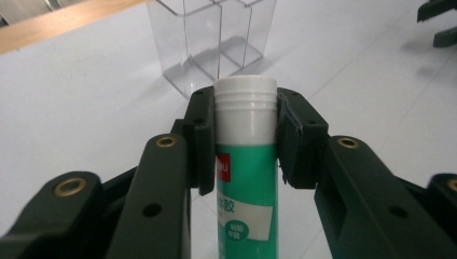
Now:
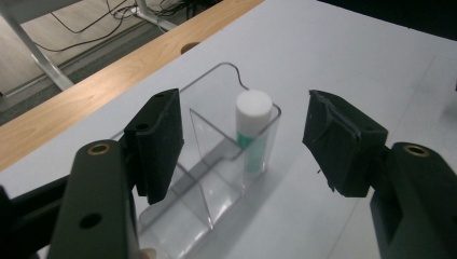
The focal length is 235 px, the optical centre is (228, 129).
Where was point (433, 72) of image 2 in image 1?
[405, 19]
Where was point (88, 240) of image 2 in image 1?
on the gripper
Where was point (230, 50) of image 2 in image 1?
out of view
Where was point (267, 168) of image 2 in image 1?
[261, 59]
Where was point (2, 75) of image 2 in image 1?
[11, 12]
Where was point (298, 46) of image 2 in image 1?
out of view
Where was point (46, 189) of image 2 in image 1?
on the gripper
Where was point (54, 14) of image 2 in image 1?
out of view
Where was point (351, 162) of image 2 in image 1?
on the gripper
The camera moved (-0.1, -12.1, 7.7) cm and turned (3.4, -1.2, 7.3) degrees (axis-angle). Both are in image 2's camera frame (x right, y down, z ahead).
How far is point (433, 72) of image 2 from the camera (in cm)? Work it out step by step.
Same point in image 1: (405, 19)
Lens distortion: small
Corrected for the turn = (405, 19) rotated by (-3.4, 1.2, -7.3) degrees = (393, 13)
Parallax in y = 13 − 72 = -59 px
Pixels from centre = 13 − 129 = -116 px
Depth = (focal length × move down − pixels from centre × move ahead) / parallax = (235 × (-12.1) − (-116) × 7.7) / (-59) = (-2843.5 − (-893.2)) / (-59) = -1950.3 / (-59) = 33.1 cm
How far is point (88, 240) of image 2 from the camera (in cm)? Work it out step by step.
Same point in image 1: it moves with the camera, so can't triangulate
Depth by eye ≈ 4.8 cm
